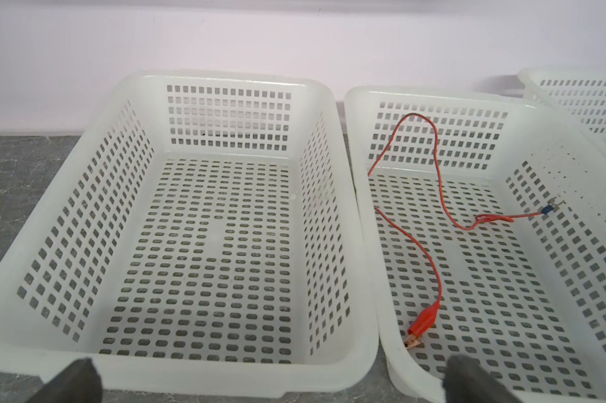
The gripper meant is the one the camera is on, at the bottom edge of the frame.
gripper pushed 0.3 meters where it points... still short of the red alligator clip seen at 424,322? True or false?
false
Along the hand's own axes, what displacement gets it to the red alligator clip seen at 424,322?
right: 15.2 centimeters, down: 16.7 centimeters, forward: 17.2 centimeters
